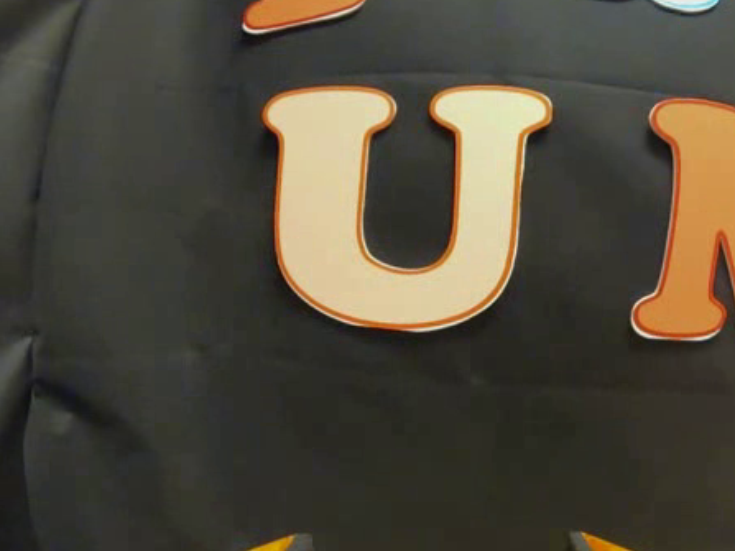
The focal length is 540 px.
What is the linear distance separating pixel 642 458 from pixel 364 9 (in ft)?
2.67

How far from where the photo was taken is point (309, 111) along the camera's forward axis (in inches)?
27.15

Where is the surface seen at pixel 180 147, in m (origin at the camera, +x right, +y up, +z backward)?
(-0.280, 0.216, -0.725)

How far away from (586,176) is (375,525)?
1.980 ft

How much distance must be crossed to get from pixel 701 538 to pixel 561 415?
330 mm

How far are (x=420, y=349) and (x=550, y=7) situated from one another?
1.863 feet

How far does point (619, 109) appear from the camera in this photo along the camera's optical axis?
0.59m

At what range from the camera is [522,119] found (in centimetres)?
62.0

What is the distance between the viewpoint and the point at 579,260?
0.61 m

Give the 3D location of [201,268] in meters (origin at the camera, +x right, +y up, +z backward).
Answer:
(-0.236, 0.014, -0.723)

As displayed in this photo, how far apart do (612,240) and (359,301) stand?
32.9cm

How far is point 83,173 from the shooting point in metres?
0.67

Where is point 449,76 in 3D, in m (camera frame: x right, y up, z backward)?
(0.099, 0.300, -0.647)

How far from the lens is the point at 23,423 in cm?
59.5

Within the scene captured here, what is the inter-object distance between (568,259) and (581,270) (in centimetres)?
2.3

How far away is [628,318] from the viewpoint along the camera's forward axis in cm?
59.0

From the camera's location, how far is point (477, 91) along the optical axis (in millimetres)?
633

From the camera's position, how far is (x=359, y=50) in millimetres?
677
